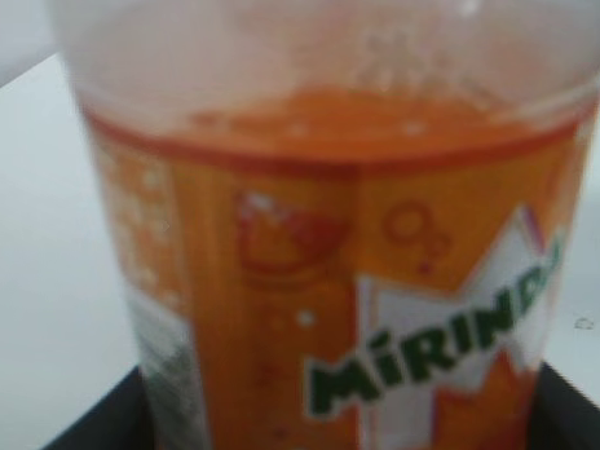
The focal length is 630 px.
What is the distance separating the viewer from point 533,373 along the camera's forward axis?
0.10 metres

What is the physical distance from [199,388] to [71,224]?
0.889 ft

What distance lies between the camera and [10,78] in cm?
53.7

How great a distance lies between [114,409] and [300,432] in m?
0.04

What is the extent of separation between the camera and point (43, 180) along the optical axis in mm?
365

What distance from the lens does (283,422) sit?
0.247ft

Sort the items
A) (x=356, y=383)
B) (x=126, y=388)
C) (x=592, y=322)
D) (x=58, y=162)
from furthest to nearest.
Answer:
(x=58, y=162)
(x=592, y=322)
(x=126, y=388)
(x=356, y=383)

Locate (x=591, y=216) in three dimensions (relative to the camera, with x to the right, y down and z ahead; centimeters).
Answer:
(15.6, -0.5, 33.5)

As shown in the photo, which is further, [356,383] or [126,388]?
[126,388]

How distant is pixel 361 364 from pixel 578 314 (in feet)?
0.76

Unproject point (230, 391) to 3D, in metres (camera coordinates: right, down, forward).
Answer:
(-0.008, 0.020, 0.078)

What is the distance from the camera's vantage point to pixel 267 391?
2.96 inches

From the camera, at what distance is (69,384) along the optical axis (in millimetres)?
247

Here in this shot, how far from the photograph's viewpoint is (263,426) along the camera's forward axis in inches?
3.00

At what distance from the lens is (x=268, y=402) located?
0.07 metres

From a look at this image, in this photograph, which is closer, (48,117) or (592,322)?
(592,322)

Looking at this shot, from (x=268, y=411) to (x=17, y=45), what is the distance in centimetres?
54.3

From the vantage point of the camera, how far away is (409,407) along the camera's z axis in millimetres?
75

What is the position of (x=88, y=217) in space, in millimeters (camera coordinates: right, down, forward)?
(-109, -4, 336)

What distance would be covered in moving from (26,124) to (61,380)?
9.02 inches

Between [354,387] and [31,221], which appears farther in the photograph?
[31,221]

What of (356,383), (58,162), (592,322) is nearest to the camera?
(356,383)

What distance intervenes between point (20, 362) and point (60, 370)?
17 millimetres
